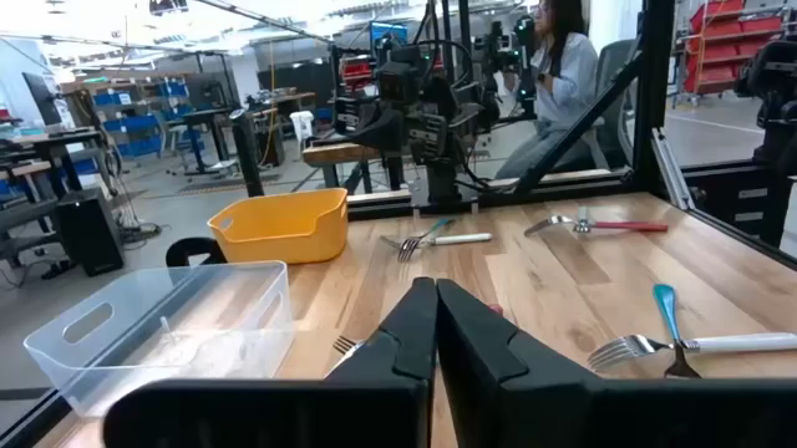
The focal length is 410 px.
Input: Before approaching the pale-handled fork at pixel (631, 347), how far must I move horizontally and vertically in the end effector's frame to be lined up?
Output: Right by 17.9 centimetres / down by 15.0 centimetres
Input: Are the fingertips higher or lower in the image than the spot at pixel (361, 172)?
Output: Lower
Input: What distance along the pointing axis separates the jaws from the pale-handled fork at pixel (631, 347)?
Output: 18.0 centimetres
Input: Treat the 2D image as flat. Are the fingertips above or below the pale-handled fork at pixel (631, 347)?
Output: Above
